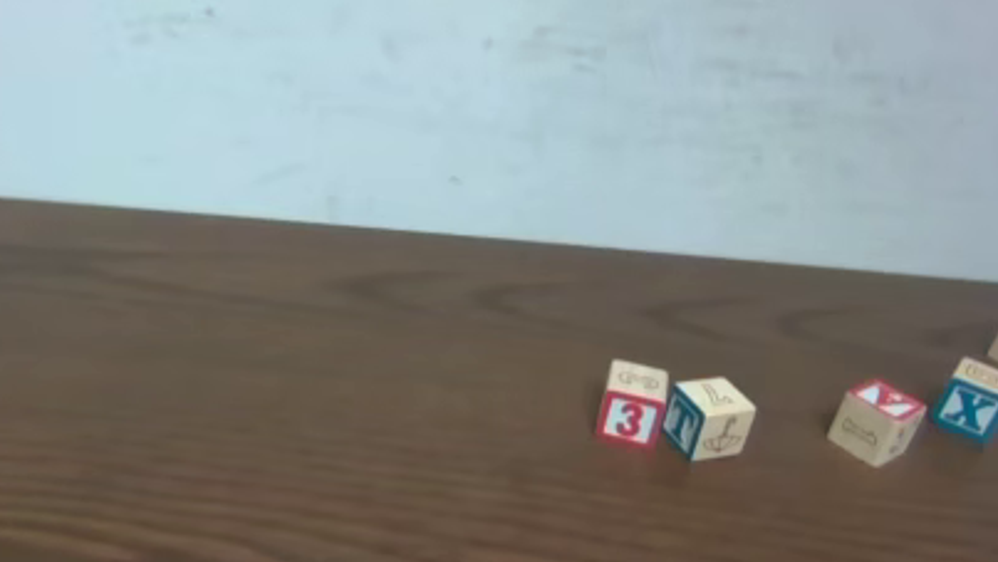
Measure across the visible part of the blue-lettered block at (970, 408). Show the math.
Real size: about 3.9 cm
Edge pixels: (959, 431), (991, 367)
Size in pixels = sqrt((991 - 959)^2 + (431 - 367)^2) = 72 px
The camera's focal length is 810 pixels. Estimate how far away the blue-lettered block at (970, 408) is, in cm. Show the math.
Distance = focal length * real size / size in pixels = 810 * 3.9 / 72 = 43.9 cm
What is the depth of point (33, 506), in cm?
34.3
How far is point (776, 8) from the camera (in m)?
0.525
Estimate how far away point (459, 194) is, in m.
0.595
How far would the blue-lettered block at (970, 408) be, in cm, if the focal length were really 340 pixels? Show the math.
Distance = focal length * real size / size in pixels = 340 * 3.9 / 72 = 18.4 cm
